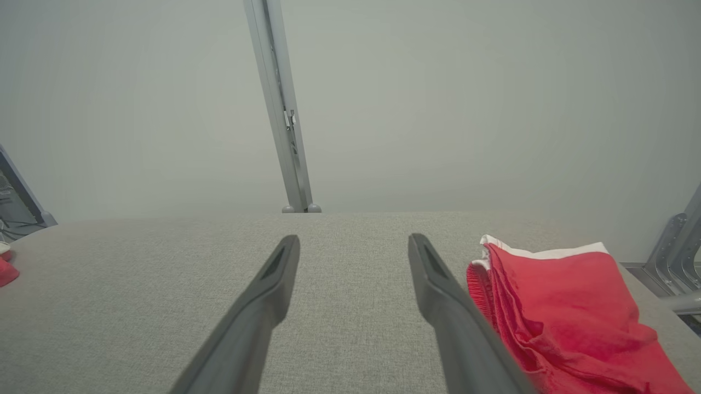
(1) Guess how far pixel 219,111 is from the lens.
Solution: About 689 mm
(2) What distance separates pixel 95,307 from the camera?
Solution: About 303 mm
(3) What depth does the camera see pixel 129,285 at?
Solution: About 331 mm
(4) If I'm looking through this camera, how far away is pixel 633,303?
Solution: About 223 mm
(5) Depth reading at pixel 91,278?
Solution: About 352 mm
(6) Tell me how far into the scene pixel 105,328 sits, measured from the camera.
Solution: About 275 mm
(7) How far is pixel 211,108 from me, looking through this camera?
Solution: About 687 mm
